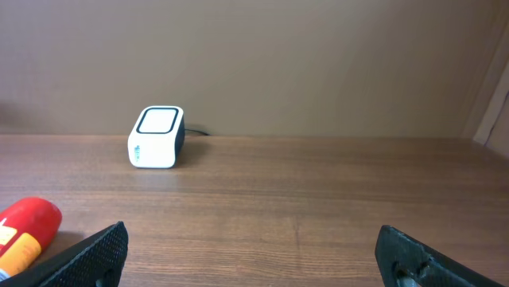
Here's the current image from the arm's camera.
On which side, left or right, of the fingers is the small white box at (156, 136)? left
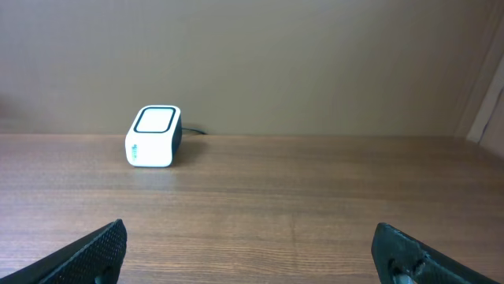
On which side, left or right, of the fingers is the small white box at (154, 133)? left
